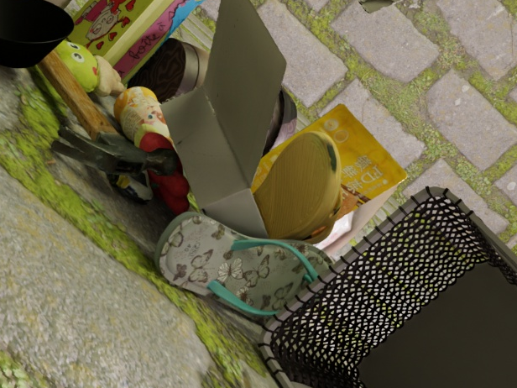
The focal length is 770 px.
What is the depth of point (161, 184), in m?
0.88
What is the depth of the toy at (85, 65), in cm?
102.8
